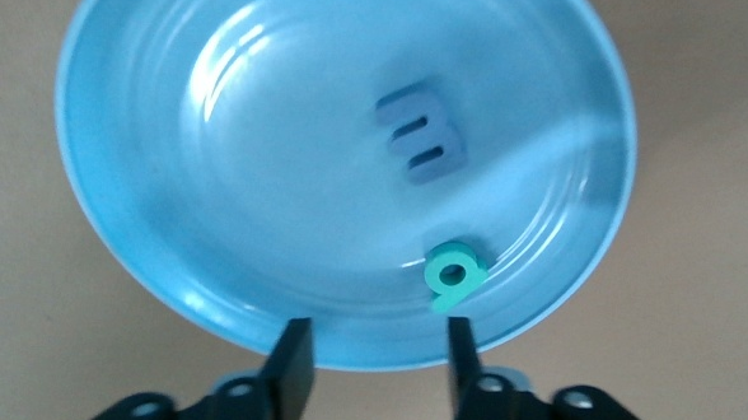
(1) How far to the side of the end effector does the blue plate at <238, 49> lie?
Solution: I'd say 0.05 m to the left.
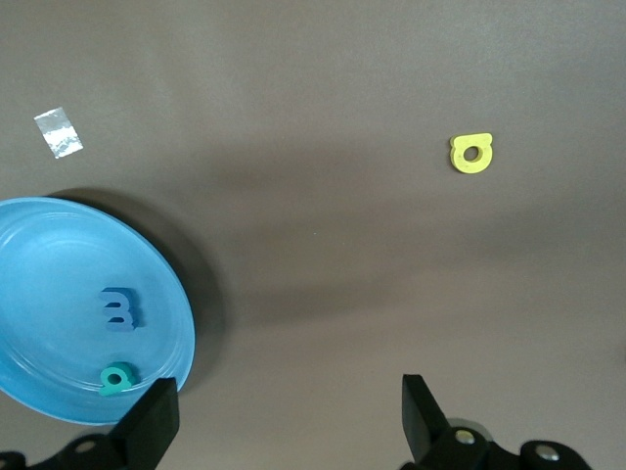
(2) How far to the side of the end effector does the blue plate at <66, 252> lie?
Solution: I'd say 0.18 m to the left.
